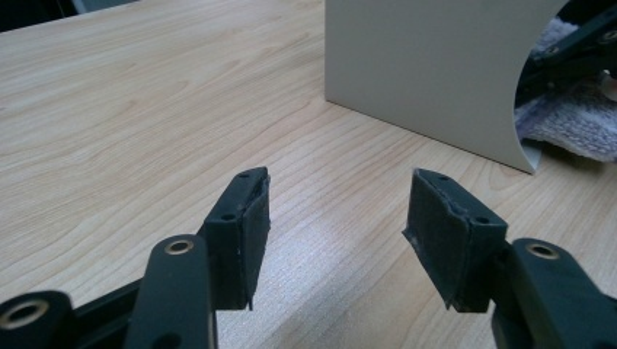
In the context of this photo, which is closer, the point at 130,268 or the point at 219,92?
the point at 130,268

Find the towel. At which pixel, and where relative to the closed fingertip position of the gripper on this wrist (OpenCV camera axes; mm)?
(575,119), offset (128, -30, 50)

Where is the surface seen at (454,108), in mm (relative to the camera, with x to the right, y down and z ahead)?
(83, -38, 179)

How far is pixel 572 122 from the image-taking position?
0.163 metres

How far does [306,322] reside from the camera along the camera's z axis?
12.0 centimetres

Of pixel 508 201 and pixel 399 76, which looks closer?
pixel 508 201

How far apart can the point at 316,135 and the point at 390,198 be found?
0.212 ft

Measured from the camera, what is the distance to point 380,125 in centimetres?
20.7

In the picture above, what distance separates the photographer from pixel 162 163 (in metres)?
0.185

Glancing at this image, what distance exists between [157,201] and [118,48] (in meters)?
0.219

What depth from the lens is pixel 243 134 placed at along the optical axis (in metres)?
0.203

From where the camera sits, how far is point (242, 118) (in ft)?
0.708

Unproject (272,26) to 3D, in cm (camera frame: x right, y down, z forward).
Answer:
(-3.8, -15.6, 33.2)

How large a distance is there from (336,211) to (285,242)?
3.0 cm

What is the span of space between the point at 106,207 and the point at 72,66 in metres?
0.192

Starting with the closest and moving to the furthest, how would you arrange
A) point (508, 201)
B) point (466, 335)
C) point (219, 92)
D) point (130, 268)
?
point (466, 335) → point (130, 268) → point (508, 201) → point (219, 92)

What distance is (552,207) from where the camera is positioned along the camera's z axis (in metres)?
0.157

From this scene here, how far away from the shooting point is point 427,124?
196mm
